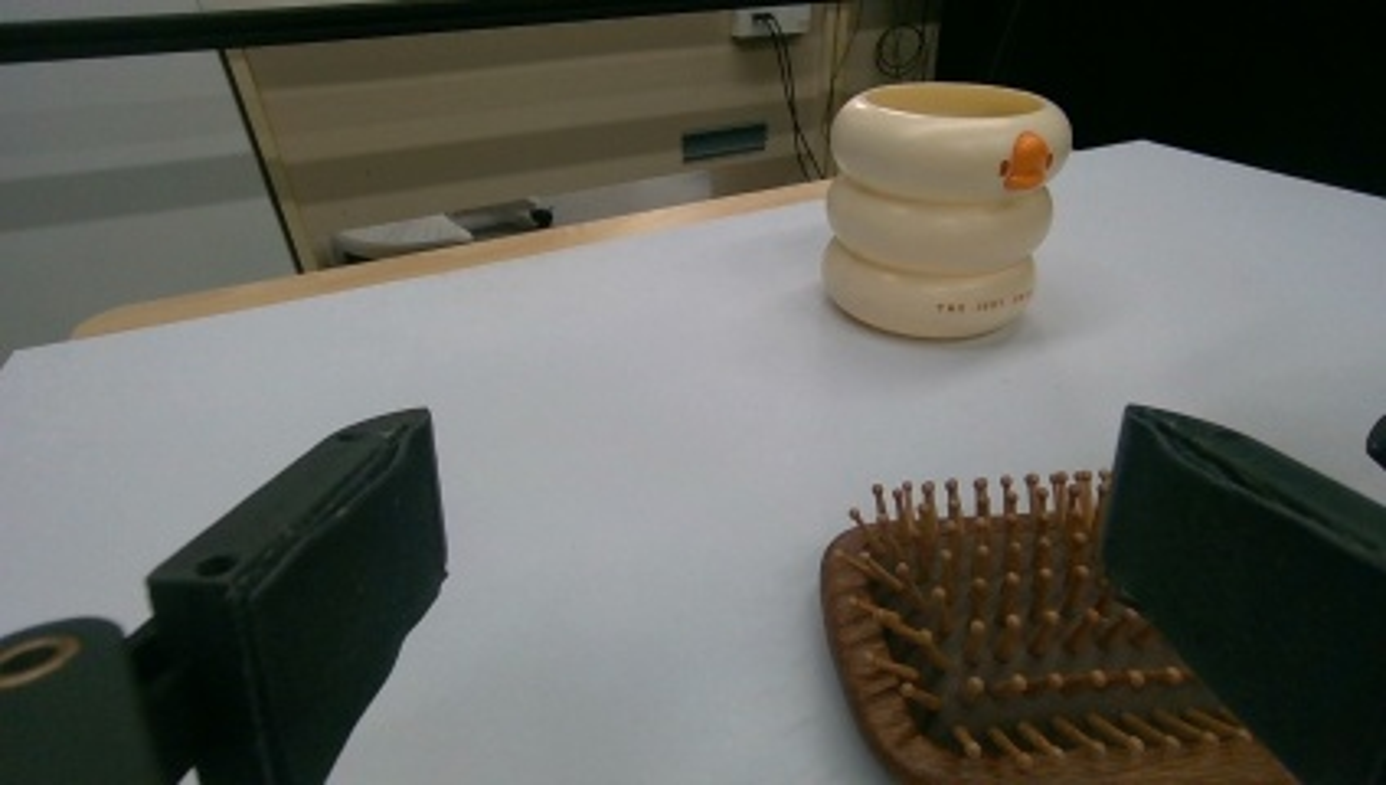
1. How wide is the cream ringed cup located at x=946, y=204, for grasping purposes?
9.6 centimetres.
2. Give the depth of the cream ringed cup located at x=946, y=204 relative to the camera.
29.6 centimetres.
